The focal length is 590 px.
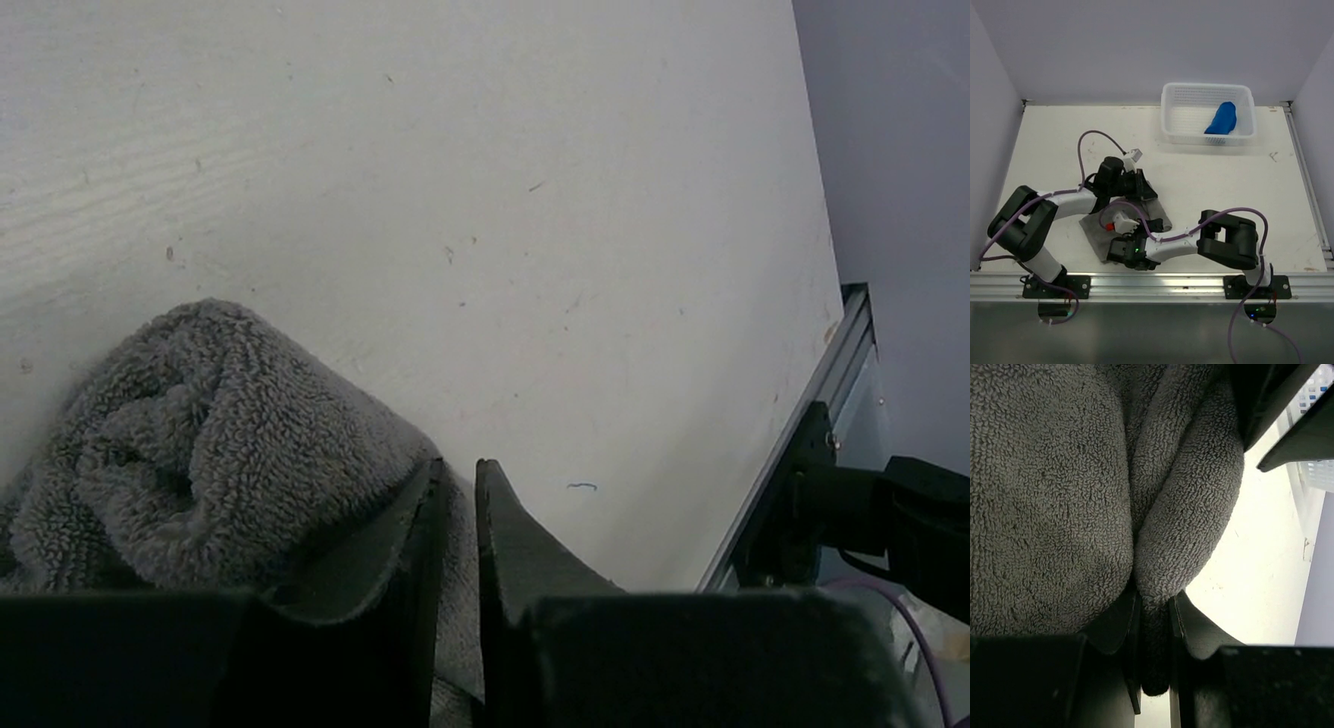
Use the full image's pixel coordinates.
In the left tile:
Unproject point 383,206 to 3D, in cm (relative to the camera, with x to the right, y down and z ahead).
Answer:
(-4.0, -5.7, 20.8)

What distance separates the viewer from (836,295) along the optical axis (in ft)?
1.909

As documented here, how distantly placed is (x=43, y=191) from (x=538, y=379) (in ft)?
0.613

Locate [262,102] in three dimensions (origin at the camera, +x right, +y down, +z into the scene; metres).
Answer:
(-0.070, -0.081, 0.178)

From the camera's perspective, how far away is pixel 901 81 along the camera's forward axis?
0.520 metres

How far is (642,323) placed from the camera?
32.9 centimetres

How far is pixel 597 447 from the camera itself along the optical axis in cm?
30.0

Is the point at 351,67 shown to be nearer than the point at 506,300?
Yes

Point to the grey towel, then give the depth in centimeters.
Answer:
[197, 440], 11.8 centimeters

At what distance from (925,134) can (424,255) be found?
1.794ft

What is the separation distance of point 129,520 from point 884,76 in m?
0.657

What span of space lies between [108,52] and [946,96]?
62.7 cm

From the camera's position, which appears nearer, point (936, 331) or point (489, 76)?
point (489, 76)

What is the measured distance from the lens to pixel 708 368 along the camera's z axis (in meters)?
0.386

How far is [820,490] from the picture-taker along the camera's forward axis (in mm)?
438

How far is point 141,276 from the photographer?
15.5cm

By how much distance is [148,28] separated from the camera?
0.156 meters

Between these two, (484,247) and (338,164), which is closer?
(338,164)
